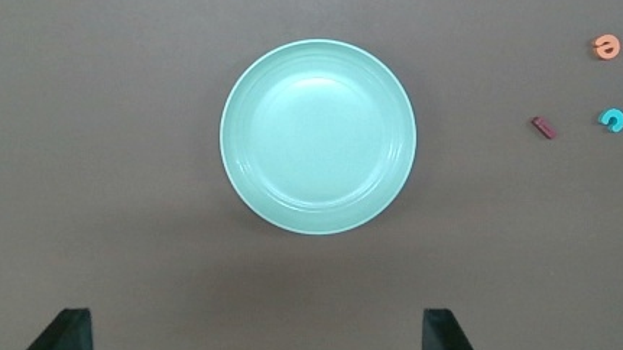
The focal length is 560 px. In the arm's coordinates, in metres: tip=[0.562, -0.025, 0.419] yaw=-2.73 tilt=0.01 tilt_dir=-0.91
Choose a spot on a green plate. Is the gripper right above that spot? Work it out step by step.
Green plate: pixel (320, 138)
Where the gripper would land: (285, 136)
Error right in the picture ≈ 0.036 m
Error up in the picture ≈ -0.003 m
Picture right, in the arm's axes = (cos(yaw), sin(yaw)) = (cos(-2.73), sin(-2.73)) = (-0.916, -0.400)
Picture up, in the arm's axes = (-sin(yaw), cos(yaw)) = (0.400, -0.916)
Move = error right · picture right + error up · picture up = 0.036 · (-0.916, -0.400) + (-0.003) · (0.400, -0.916) = (-0.034, -0.012) m
Target = tip + move = (0.562, -0.025) + (-0.034, -0.012) = (0.528, -0.037) m
Length of the move = √((-0.034)² + (-0.012)²) = 0.036 m
Lined up (within 0.02 m)? 0.036 ≥ 0.02, so no
